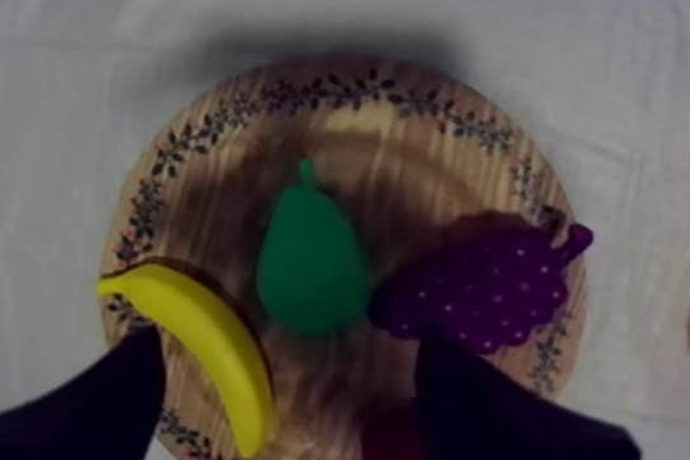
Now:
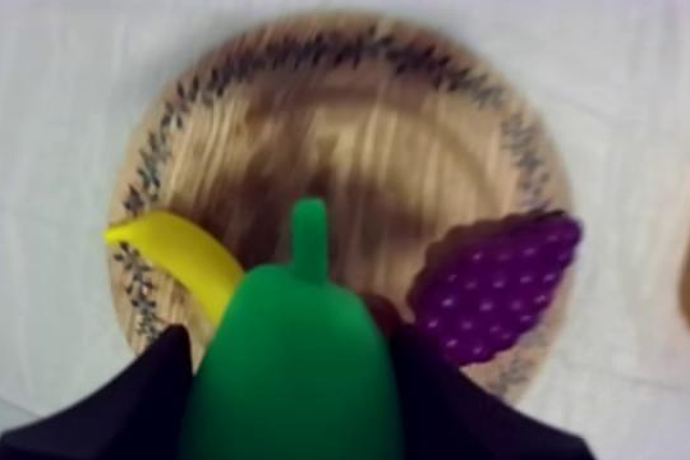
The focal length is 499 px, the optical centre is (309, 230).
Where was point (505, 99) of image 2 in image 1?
[513, 143]
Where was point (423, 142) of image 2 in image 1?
[429, 189]
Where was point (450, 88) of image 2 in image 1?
[456, 133]
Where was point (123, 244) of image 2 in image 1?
[116, 296]
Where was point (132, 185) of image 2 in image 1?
[124, 235]
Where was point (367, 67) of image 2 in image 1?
[368, 111]
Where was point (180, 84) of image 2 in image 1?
[172, 132]
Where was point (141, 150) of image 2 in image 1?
[133, 199]
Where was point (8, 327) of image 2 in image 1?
[4, 373]
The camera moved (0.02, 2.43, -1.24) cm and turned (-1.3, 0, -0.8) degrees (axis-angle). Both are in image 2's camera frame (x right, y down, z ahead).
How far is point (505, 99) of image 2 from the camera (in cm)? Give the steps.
In image 1: (513, 143)
Lens distortion: too large to triangulate
Depth ≈ 28.0 cm
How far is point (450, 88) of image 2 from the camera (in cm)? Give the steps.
In image 1: (456, 133)
Lens distortion: too large to triangulate
Depth ≈ 28.5 cm
